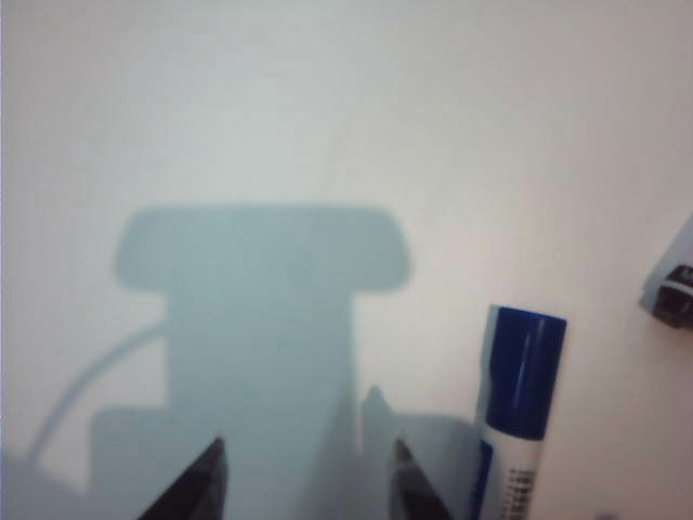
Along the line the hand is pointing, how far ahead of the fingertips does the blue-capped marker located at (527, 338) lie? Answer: about 3.4cm
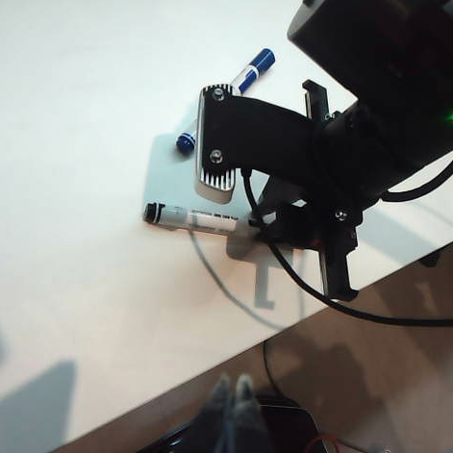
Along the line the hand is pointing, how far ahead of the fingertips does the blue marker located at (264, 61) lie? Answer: about 37.4cm
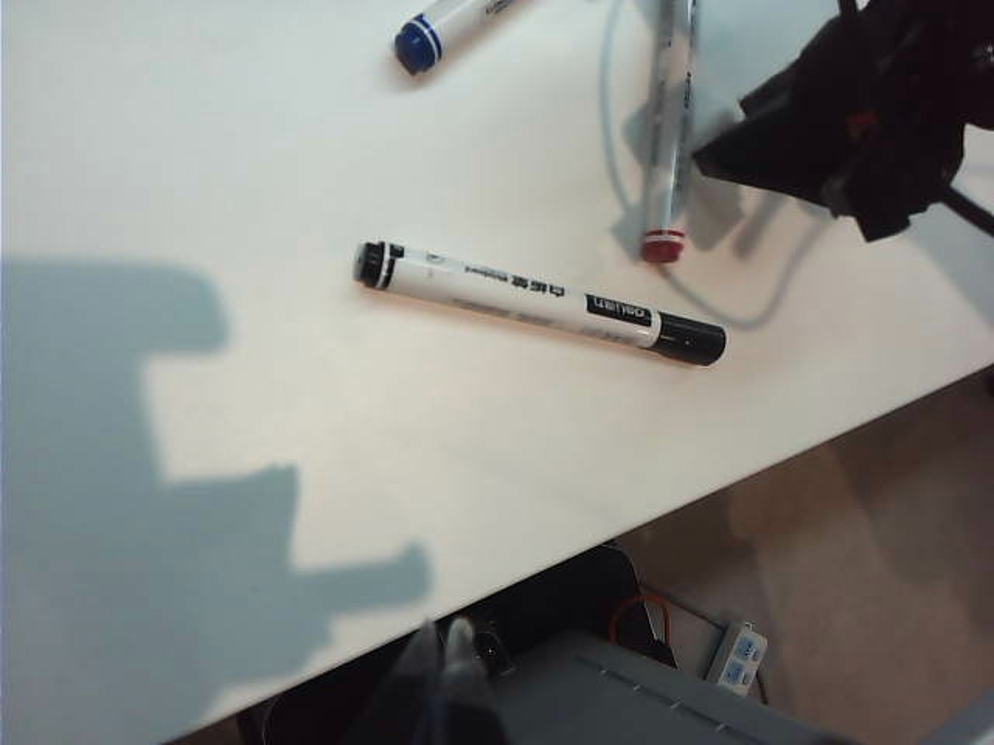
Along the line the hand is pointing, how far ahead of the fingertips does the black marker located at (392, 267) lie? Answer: about 15.3cm
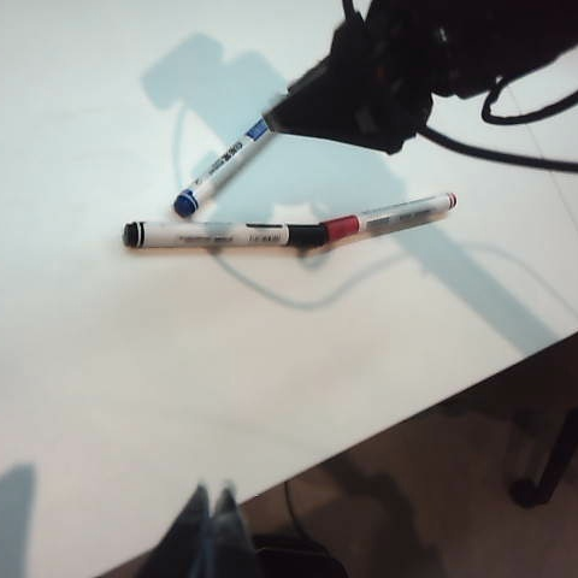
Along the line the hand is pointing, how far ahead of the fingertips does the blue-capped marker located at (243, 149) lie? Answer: about 32.8cm
